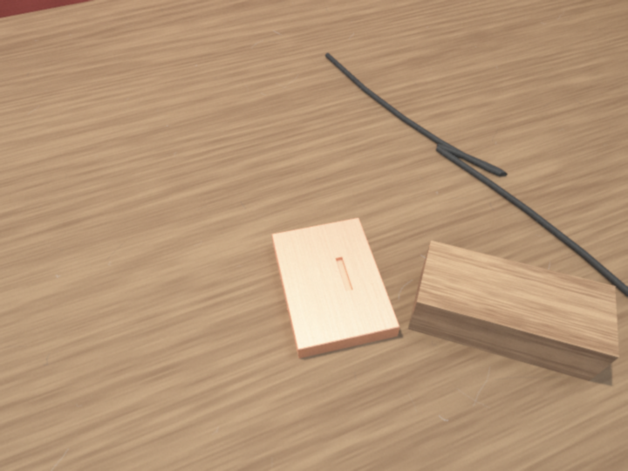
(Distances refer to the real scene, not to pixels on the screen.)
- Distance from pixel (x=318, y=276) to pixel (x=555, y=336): 13 cm
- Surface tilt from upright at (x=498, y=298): 90 degrees
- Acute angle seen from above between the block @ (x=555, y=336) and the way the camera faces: 71 degrees
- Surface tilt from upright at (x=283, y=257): 90 degrees
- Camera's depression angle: 53 degrees
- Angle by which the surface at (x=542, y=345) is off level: 90 degrees
